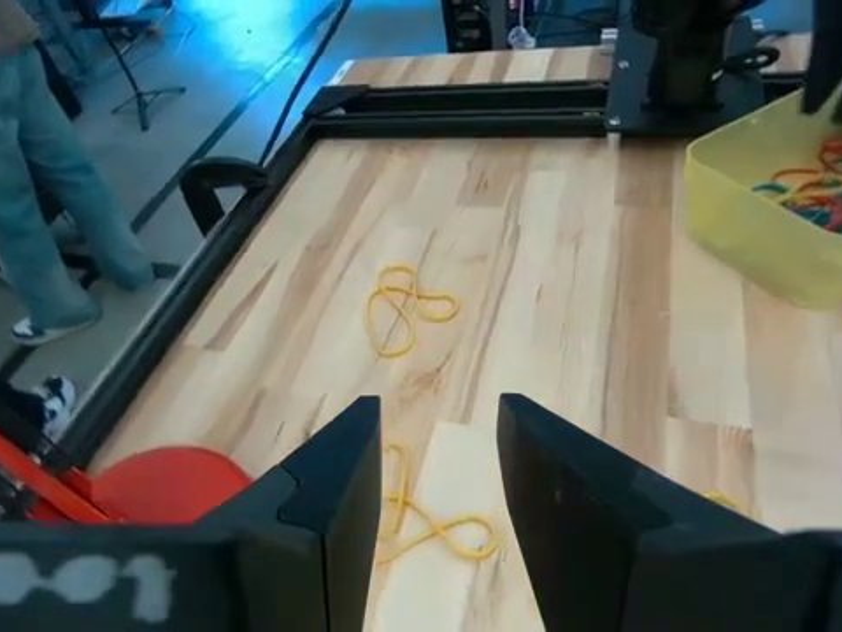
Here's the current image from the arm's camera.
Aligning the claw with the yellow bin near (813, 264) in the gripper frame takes 0.236 m right and 0.025 m down.
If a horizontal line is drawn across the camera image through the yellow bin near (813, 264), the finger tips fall below it.
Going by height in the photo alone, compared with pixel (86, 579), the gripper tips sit higher.
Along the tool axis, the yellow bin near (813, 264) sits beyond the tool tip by 0.228 m.
